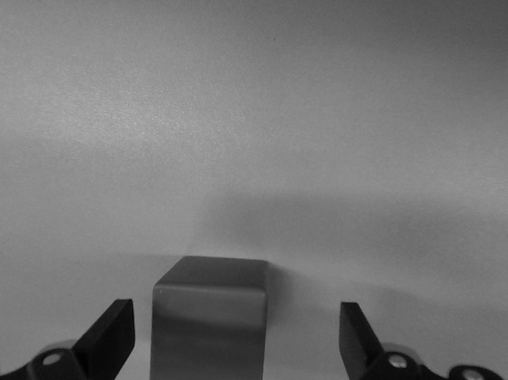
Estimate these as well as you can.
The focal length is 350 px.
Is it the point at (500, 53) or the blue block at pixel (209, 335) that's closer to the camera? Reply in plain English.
Going with the blue block at pixel (209, 335).
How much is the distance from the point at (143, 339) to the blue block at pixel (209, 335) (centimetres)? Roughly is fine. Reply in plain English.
About 7 cm, straight-line.
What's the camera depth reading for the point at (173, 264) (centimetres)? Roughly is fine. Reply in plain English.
About 19 cm from the camera.
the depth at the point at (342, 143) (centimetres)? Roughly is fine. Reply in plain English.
Around 19 cm.
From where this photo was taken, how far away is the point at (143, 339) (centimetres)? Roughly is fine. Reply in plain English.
Approximately 20 cm.
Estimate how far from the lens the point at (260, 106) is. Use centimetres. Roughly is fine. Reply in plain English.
Its depth is about 19 cm.
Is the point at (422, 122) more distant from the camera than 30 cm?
No
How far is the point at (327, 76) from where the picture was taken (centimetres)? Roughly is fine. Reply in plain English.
I'd say 18 cm.
